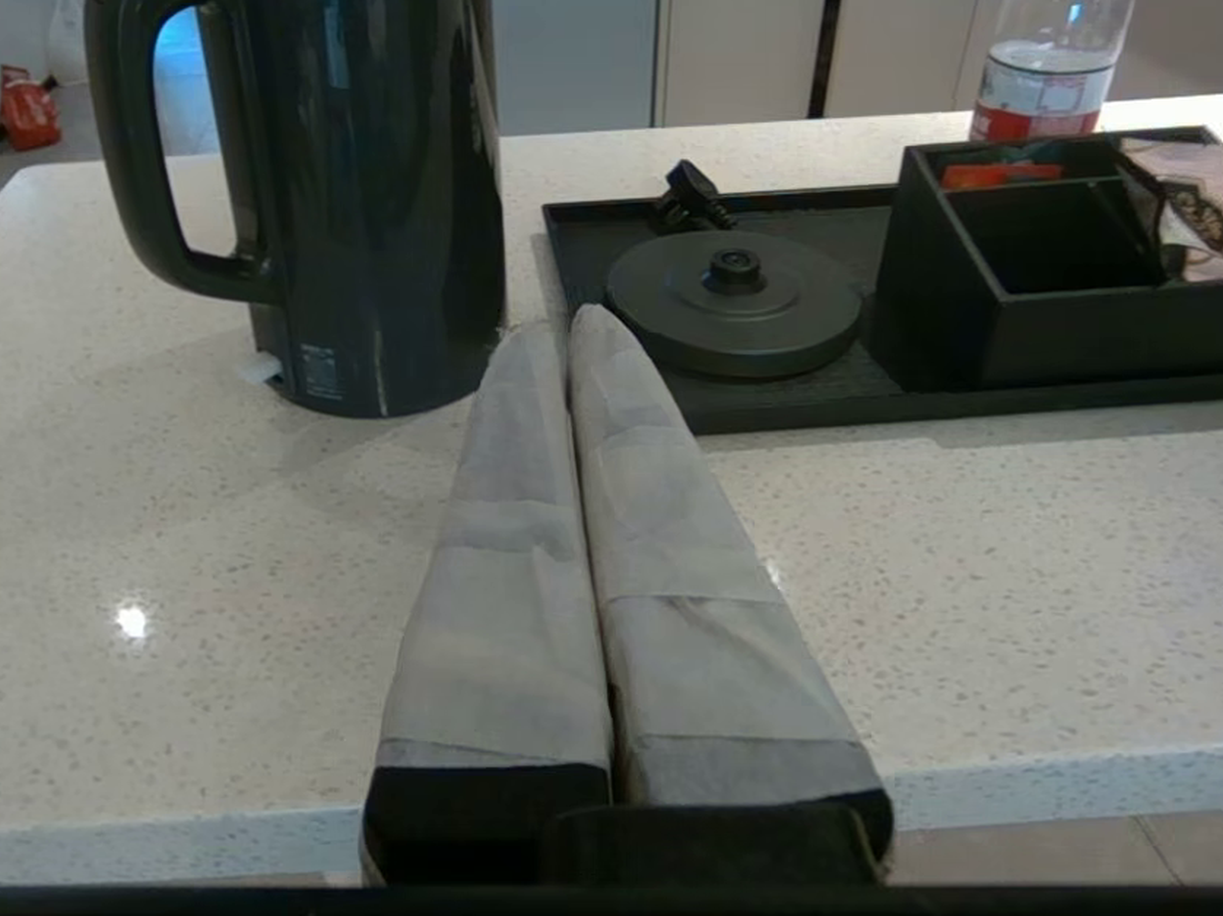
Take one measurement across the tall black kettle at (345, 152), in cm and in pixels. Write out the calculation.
Physical span ≈ 17.4 cm
Endpoints: (106, 164), (497, 146)
Span in pixels = √((497 - 106)² + (164 - 146)²) = 391 px
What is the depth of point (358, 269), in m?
0.44
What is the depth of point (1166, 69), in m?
1.49
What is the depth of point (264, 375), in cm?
47.5
